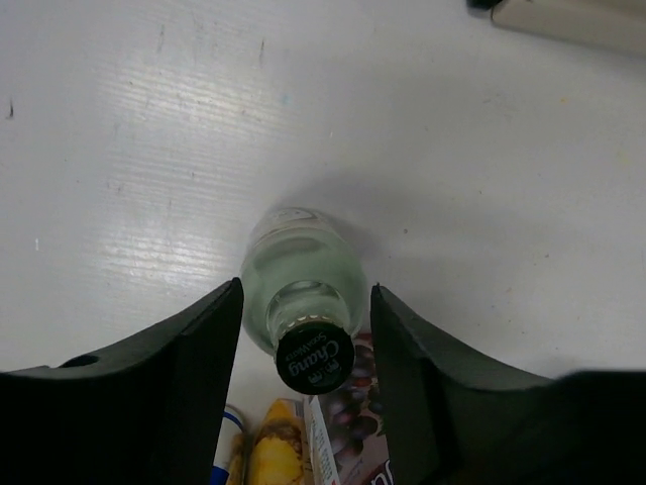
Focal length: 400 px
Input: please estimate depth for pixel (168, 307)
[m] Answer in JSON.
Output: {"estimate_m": 0.292}
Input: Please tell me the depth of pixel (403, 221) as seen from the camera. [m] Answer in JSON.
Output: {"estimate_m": 0.299}
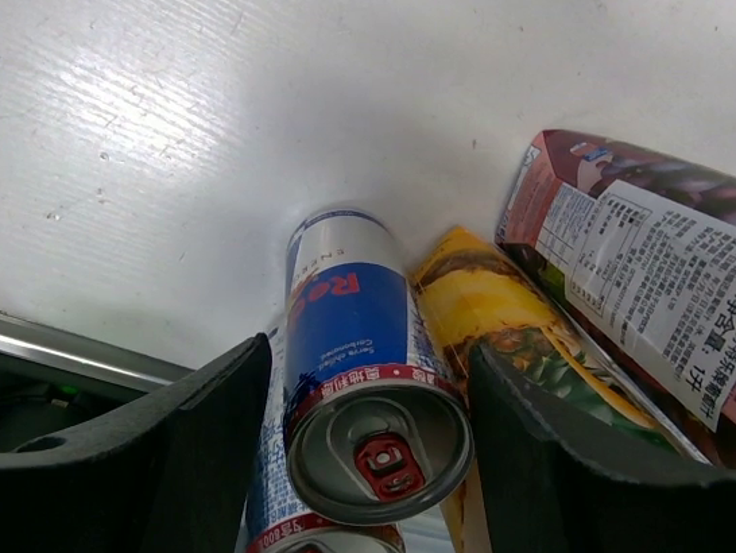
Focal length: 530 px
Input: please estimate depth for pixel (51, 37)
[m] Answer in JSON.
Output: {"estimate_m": 0.203}
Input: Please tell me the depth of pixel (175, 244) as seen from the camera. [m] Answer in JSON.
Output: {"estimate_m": 0.245}
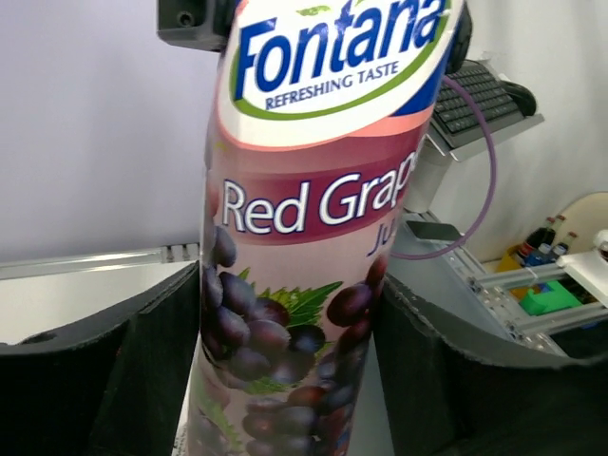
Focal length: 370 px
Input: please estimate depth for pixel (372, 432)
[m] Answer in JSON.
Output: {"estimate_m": 0.519}
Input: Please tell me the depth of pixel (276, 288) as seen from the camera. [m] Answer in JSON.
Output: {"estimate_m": 0.104}
